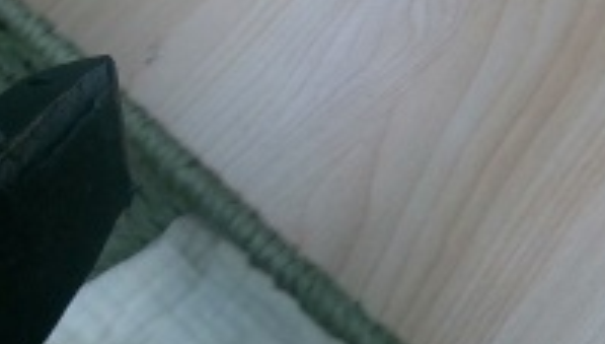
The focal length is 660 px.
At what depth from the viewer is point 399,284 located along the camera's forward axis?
0.25m

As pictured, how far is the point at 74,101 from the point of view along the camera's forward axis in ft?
0.28

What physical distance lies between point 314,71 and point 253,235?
15.1 cm

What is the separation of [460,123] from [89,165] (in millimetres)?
200

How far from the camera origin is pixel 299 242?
0.26 metres

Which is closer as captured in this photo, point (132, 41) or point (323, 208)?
point (323, 208)

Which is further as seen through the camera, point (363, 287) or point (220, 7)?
point (220, 7)

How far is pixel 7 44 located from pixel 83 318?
0.13 meters

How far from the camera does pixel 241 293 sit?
0.773ft

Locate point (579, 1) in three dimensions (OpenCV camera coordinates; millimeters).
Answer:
(123, -75, 275)

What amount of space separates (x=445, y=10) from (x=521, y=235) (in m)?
0.10

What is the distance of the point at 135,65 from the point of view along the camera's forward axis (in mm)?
288

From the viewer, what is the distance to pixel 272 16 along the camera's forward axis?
28.9 centimetres

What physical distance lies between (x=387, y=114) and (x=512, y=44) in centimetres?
6.3

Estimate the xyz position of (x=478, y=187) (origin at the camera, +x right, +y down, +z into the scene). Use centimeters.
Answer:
(6.9, 0.6, 25.5)

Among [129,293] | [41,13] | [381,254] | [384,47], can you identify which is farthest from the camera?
[41,13]

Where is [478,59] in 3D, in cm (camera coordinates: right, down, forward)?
(7.5, -4.8, 27.2)

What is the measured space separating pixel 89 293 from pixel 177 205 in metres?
0.04

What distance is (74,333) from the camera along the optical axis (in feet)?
0.75

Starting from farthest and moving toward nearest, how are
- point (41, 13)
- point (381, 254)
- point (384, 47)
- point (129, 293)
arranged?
point (41, 13) → point (384, 47) → point (381, 254) → point (129, 293)

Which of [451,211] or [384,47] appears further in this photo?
[384,47]

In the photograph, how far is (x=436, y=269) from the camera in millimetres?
248

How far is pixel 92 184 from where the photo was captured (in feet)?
0.29
